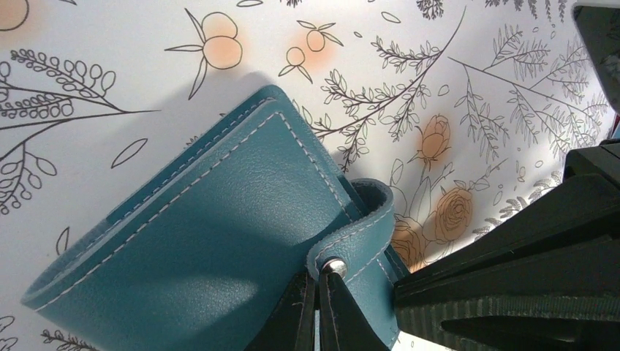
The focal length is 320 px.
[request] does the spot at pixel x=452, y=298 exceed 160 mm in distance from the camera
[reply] no
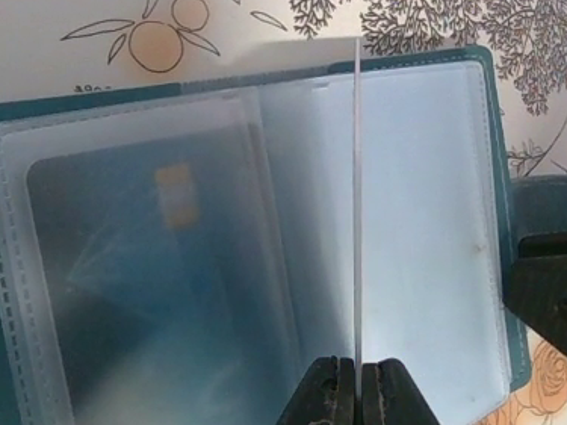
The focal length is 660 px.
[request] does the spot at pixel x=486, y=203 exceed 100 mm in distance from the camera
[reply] yes
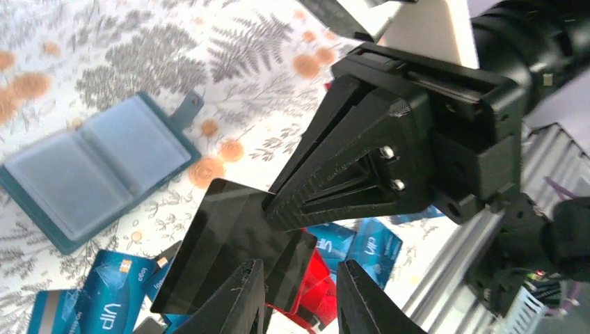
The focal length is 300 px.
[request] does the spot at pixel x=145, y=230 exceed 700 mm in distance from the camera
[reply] no
